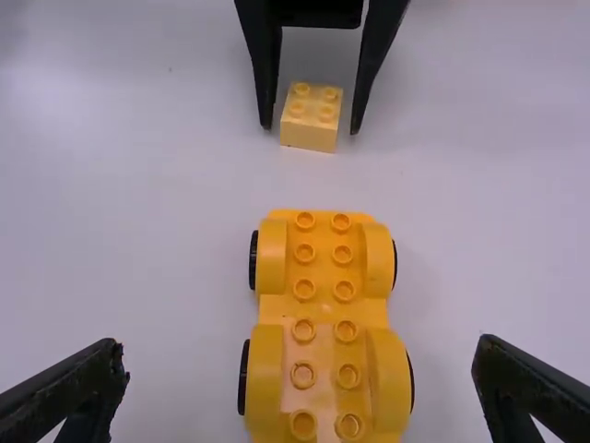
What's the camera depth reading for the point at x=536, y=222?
Around 196mm.

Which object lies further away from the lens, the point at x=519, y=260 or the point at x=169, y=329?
I'd go with the point at x=519, y=260.

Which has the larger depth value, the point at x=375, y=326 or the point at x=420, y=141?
The point at x=420, y=141 is further away.

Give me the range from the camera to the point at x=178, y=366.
149mm, roughly.

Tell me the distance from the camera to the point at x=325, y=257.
The depth is 154mm.

